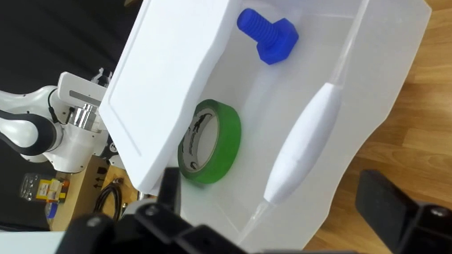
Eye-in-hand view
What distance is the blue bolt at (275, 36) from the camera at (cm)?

35.4 cm

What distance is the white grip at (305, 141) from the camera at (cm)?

21.4 cm

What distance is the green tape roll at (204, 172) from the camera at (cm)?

38.9 cm

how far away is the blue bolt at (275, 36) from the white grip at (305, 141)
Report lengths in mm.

180 mm

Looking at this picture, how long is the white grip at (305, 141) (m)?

0.088 m

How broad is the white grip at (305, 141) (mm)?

24 mm

